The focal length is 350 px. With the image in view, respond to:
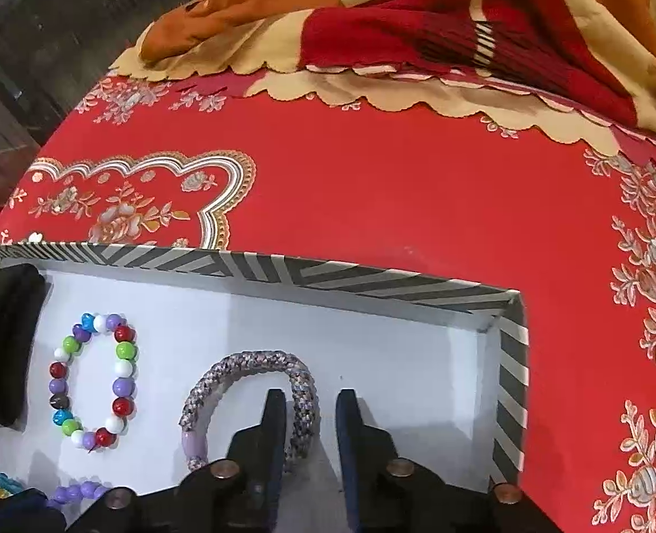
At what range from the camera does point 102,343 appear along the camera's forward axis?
0.15 metres

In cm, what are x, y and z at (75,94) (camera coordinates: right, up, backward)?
(-65.9, 49.8, -68.3)

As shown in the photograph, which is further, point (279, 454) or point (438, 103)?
point (438, 103)

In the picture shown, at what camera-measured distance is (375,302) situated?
0.436ft

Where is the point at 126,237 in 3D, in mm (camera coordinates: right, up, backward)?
(-122, 21, -189)

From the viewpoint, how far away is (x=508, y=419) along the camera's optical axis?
93 millimetres

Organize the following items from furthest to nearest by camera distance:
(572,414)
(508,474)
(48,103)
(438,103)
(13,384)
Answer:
(48,103) → (438,103) → (13,384) → (572,414) → (508,474)

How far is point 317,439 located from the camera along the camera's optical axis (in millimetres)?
122

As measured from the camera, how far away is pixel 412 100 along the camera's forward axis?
0.689 ft

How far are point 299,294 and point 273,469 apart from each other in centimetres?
7.5

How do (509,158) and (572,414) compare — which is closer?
(572,414)

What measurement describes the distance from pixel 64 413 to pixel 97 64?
0.83 m

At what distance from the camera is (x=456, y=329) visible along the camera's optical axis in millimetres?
135

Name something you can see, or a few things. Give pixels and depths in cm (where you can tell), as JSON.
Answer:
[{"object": "grey braided hair tie", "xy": [253, 392]}, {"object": "red floral cloth", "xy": [415, 194], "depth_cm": 17.6}]

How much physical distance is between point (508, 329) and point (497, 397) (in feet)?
0.08

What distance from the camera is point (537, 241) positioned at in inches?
6.15

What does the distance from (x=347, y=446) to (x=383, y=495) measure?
0.02m

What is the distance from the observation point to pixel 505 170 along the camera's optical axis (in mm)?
179
